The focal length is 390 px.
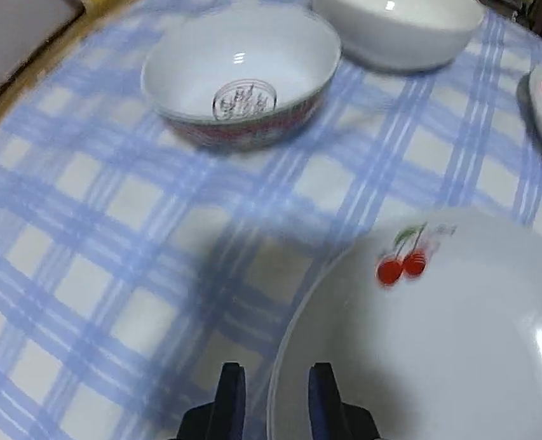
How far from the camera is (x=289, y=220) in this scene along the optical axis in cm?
21.4

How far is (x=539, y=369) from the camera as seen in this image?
0.551ft

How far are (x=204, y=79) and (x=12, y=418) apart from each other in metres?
0.244

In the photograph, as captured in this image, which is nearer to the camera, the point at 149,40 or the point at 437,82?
the point at 437,82

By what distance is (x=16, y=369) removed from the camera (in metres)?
0.178

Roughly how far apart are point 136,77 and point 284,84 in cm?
11.8

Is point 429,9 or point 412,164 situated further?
point 429,9

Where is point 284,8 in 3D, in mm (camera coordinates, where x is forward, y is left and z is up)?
(232, -8, 140)

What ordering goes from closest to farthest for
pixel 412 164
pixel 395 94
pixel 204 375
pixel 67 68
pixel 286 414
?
pixel 286 414, pixel 204 375, pixel 412 164, pixel 395 94, pixel 67 68

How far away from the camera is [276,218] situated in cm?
21.4

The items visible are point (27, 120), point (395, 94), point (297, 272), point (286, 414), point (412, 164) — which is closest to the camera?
point (286, 414)

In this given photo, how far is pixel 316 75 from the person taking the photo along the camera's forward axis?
9.34 inches

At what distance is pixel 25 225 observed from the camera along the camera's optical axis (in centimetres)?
22.5

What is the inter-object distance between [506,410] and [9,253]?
31.3 centimetres

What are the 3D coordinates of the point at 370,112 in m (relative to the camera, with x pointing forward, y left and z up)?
(0.251, -0.066, 0.074)

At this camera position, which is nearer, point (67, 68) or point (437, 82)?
point (437, 82)

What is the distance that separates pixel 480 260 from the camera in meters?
0.180

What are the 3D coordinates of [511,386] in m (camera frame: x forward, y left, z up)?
(0.167, -0.129, -0.085)

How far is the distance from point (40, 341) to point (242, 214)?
137mm

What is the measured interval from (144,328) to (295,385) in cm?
8.5

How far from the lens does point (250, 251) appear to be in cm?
20.7

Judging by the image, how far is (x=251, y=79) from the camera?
26.6cm

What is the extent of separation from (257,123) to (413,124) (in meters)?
0.116
